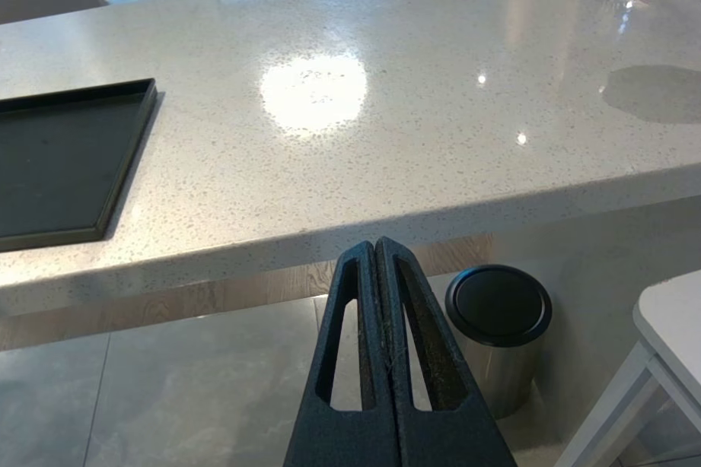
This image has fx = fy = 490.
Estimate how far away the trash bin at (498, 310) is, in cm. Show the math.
True size ~ 26.4 cm
Opposite edges: (478, 267), (531, 379)
Apparent size = sqrt((531 - 478)**2 + (379 - 267)**2) = 124 px
Depth = focal length * true size / apparent size = 490 * 26.4 / 124 = 104.3 cm
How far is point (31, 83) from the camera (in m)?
0.618
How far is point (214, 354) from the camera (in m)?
1.312
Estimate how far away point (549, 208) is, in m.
0.407
